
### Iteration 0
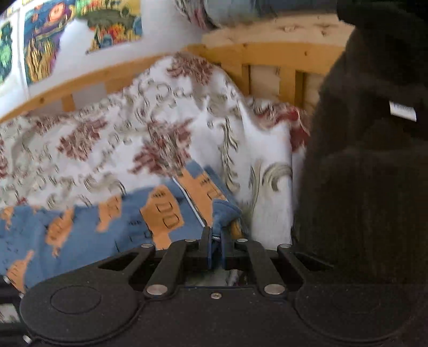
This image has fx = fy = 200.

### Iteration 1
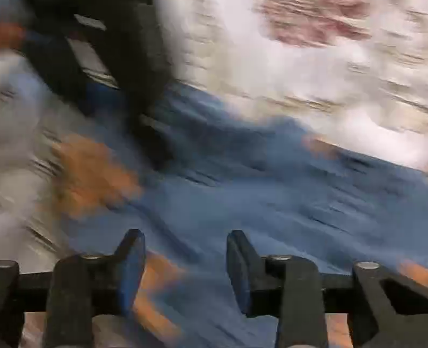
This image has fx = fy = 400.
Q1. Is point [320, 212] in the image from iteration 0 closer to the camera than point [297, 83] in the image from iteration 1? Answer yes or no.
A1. yes

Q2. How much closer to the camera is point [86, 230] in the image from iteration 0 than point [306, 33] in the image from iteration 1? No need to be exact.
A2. 0.15 meters

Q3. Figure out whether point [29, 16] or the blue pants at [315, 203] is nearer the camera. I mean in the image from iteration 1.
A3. point [29, 16]

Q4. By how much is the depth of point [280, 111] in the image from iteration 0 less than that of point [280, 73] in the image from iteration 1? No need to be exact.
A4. 0.12 meters

